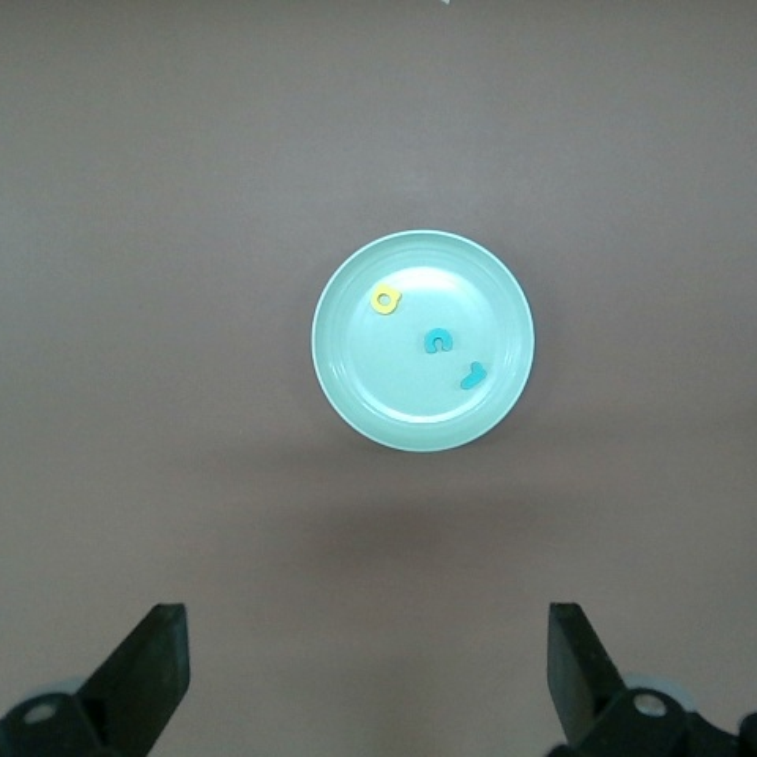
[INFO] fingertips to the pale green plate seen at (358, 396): left: 0.036 m, up: 0.017 m, forward: 0.400 m
